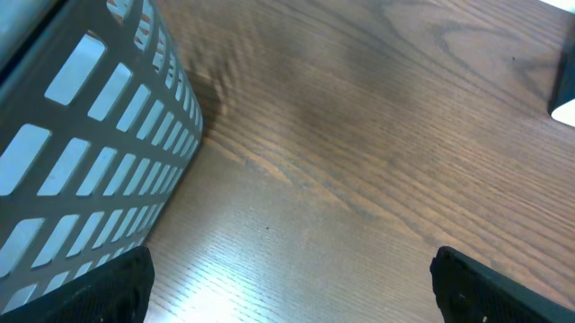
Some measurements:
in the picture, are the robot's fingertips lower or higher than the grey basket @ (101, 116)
lower
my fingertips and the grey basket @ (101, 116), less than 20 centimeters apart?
yes
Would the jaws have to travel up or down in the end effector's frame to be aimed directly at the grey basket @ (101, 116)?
up
